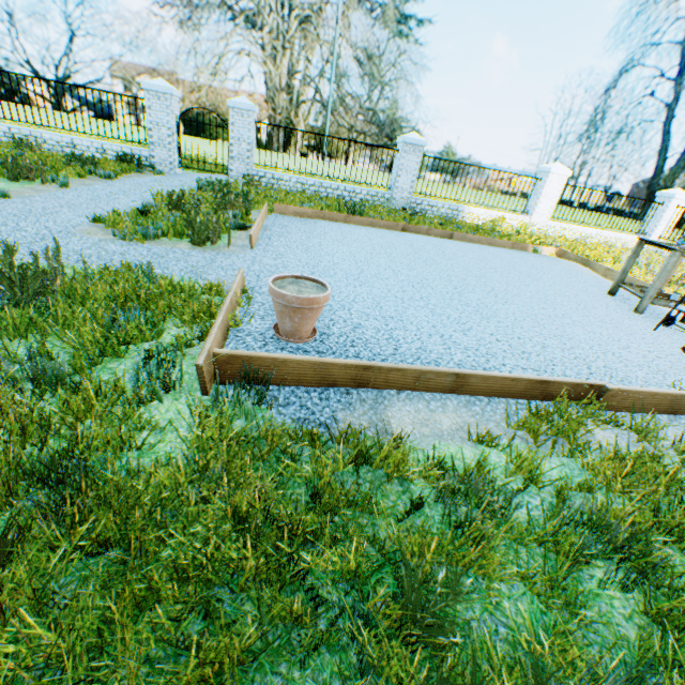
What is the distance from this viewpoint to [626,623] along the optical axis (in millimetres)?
1514

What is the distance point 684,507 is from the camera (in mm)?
2137

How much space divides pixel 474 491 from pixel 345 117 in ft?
223

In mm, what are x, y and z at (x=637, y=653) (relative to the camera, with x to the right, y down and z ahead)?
(1215, 1281, 1411)

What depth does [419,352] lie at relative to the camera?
3.06 meters

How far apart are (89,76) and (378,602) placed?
6947cm

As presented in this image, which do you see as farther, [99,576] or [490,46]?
[490,46]

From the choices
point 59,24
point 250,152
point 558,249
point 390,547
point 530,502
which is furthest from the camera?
point 59,24

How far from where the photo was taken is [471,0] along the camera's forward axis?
1880 inches

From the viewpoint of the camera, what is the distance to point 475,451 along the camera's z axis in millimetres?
2281

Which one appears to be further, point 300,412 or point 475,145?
point 475,145

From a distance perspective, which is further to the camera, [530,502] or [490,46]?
[490,46]

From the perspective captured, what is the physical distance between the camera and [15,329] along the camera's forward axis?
2.49 metres

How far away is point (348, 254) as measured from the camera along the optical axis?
5.52 meters

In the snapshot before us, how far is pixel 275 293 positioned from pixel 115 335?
3.91ft

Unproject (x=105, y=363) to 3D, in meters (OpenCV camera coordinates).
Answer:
(-1.69, 0.15, 2.45)

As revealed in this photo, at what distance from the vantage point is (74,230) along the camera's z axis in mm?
4711

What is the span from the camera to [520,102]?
53.3 metres

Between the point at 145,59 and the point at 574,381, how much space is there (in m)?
68.2

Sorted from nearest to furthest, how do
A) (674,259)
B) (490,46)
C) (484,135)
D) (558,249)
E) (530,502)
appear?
(530,502)
(674,259)
(558,249)
(490,46)
(484,135)

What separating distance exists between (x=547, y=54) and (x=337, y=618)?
70.5 meters

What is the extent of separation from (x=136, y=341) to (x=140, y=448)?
42.7 inches

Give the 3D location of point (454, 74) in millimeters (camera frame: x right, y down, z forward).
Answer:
(17451, -41832, 53438)
